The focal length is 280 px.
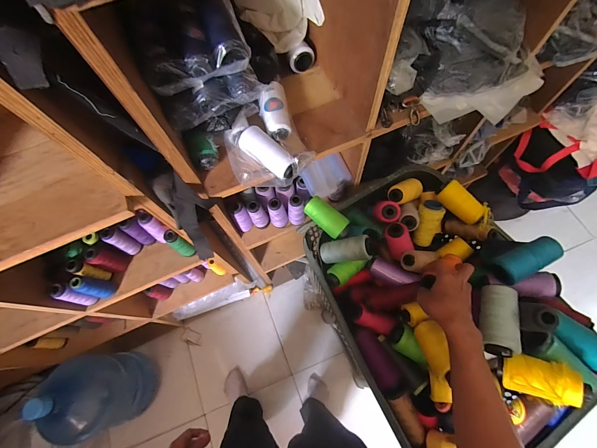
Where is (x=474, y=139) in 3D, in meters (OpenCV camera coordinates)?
(0.486, -0.235, 0.776)

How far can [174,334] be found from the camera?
1251 millimetres

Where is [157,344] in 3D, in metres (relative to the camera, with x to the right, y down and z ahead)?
(-0.608, 0.522, 1.213)

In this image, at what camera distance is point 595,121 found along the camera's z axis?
2.754ft

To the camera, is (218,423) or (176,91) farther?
(218,423)

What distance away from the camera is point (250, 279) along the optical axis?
4.013 ft

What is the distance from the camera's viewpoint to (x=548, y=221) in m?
1.37

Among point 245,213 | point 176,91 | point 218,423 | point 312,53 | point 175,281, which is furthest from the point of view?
point 218,423

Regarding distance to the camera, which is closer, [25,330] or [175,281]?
[25,330]

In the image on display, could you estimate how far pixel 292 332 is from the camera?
1.29 meters

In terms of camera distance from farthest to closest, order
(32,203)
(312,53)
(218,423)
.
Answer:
(218,423) > (312,53) > (32,203)

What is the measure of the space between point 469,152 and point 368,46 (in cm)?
54.6

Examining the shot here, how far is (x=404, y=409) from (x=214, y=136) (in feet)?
2.02

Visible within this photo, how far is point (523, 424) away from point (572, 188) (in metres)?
0.90

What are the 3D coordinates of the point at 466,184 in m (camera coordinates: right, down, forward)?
(0.697, -0.165, 1.162)

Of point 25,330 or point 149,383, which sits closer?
point 25,330

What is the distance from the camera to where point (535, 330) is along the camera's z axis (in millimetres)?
444

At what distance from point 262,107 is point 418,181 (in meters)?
0.40

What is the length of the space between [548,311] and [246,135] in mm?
556

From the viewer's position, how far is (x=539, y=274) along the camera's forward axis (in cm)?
52.3

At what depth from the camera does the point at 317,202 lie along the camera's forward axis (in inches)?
24.49

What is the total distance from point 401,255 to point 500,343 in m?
0.22

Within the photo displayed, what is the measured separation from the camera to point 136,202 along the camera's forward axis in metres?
0.49
